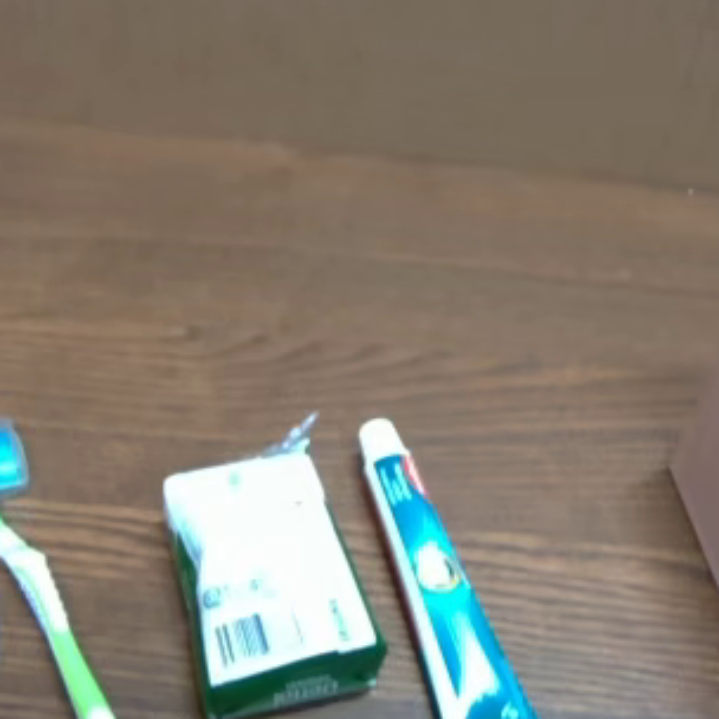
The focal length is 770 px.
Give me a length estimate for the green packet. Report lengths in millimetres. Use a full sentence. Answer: The maximum extent of the green packet is roughly 88 millimeters.
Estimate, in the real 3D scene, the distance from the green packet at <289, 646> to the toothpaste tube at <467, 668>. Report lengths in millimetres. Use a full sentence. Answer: As the crow flies, the green packet at <289, 646> to the toothpaste tube at <467, 668> is 59 millimeters.
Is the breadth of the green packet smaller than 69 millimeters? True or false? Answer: True.
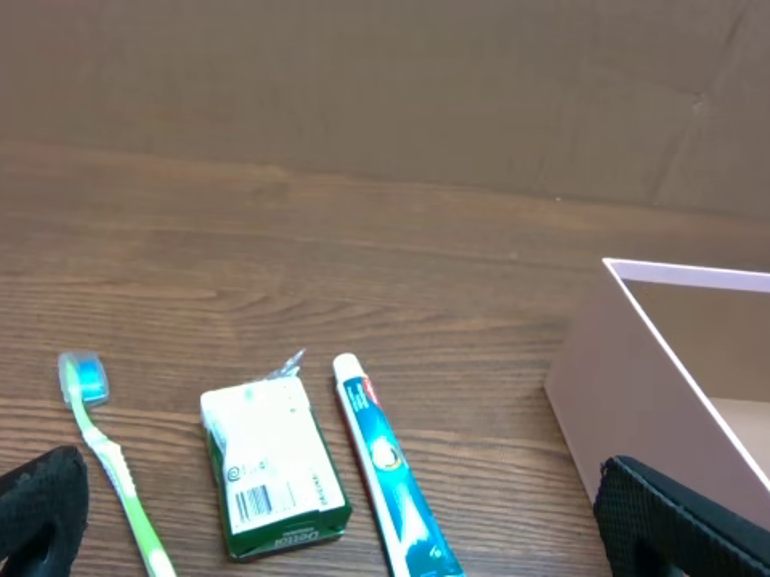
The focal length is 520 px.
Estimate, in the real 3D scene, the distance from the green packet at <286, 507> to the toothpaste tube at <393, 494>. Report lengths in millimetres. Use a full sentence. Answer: As the crow flies, the green packet at <286, 507> to the toothpaste tube at <393, 494> is 56 millimeters.
